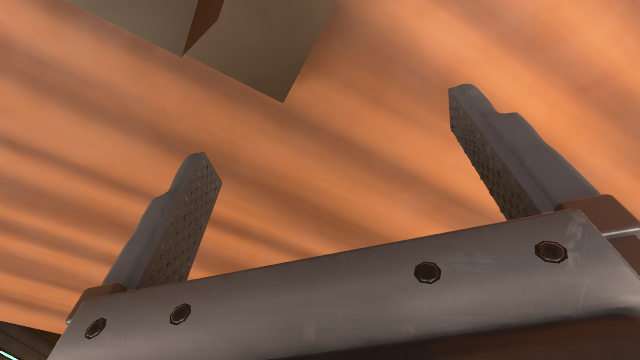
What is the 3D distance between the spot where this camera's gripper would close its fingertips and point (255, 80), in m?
0.041

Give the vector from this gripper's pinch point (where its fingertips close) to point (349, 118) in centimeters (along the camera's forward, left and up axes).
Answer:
(3.9, -1.5, 1.7)

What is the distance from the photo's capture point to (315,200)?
0.761 ft

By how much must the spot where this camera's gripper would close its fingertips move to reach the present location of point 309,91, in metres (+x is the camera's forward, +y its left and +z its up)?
(0.029, 0.008, 0.030)

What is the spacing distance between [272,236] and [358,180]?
8.2 centimetres

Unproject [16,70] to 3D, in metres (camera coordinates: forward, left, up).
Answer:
(0.176, 0.159, 0.057)

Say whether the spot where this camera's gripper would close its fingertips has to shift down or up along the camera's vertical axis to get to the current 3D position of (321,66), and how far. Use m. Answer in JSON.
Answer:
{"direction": "up", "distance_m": 0.040}

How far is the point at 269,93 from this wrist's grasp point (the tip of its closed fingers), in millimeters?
34

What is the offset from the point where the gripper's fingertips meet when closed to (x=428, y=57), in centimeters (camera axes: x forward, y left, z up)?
(1.7, -5.3, 4.4)

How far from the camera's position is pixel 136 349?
6.6 cm

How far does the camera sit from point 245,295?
0.225 feet

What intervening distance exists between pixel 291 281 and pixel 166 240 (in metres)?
0.068

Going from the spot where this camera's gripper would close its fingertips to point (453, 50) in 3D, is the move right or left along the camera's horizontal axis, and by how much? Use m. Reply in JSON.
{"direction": "right", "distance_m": 0.065}

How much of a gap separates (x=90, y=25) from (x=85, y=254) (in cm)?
19.0

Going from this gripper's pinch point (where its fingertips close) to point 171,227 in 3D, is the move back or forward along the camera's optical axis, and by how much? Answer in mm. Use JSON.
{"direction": "back", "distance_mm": 33}

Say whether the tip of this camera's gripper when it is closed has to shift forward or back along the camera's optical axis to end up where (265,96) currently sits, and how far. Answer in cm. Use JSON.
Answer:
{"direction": "forward", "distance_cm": 3.1}

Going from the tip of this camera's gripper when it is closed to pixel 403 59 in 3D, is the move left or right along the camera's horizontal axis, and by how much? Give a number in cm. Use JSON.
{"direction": "right", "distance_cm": 4.1}

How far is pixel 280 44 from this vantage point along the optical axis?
0.142 metres

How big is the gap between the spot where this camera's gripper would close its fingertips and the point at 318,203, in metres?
0.087

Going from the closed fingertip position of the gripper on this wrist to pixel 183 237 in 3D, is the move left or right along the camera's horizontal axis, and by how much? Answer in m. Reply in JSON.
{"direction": "left", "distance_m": 0.053}
